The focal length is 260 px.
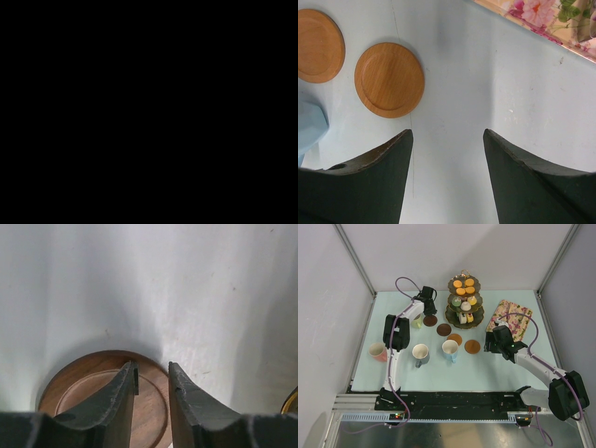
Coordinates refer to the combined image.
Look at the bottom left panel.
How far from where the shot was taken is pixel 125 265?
147 millimetres

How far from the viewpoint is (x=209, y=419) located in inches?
2.75

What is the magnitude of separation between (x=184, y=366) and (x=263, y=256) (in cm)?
8.5

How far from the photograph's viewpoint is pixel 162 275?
5.99 inches

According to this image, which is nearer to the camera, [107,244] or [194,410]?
[194,410]

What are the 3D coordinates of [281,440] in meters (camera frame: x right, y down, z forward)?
(0.016, 0.013, 0.031)

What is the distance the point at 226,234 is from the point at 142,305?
2.54 inches

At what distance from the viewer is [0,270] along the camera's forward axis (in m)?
0.14

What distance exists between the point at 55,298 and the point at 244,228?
11.7 cm

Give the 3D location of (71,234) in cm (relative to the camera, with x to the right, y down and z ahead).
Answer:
(-4.1, -5.3, 13.8)

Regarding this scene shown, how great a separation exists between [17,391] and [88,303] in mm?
68

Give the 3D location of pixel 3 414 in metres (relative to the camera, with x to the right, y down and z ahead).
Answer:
(-0.020, 0.011, 0.035)

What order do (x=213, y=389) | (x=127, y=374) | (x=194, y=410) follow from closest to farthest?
(x=194, y=410) < (x=127, y=374) < (x=213, y=389)

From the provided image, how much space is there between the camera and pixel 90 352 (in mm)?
156

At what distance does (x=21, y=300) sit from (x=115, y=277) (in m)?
0.05

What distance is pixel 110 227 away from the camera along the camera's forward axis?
14.0 cm

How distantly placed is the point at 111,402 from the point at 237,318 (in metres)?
0.11

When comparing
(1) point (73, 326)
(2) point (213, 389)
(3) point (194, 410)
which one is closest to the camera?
(3) point (194, 410)

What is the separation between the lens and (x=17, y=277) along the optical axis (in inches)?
5.47

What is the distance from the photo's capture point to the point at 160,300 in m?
0.16

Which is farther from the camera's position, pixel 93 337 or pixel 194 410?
pixel 93 337

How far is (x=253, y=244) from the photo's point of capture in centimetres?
15.7

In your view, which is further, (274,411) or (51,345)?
(274,411)
